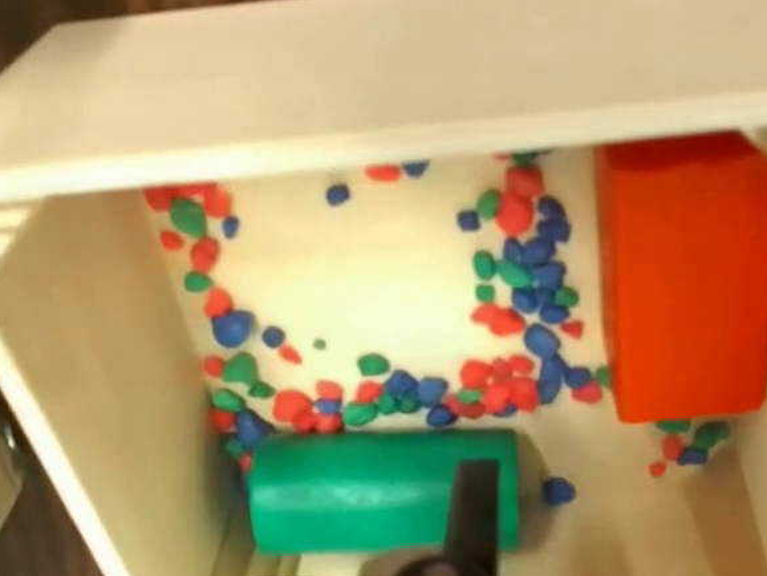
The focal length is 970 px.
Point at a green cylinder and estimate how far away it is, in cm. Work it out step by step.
Pixel: (332, 494)
Endpoints: (381, 433), (384, 552)
Size in pixels = √((384 − 381)² + (552 − 433)²) = 119 px
Real size ≈ 2.7 cm
Distance = focal length × real size / size in pixels = 970 × 2.7 / 119 = 22.0 cm
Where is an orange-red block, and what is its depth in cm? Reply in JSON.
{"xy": [697, 276], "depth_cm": 17.2}
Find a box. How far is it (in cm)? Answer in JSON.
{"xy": [431, 64], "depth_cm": 14.2}
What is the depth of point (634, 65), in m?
0.133
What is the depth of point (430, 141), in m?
0.126
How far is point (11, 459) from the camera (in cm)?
23.5
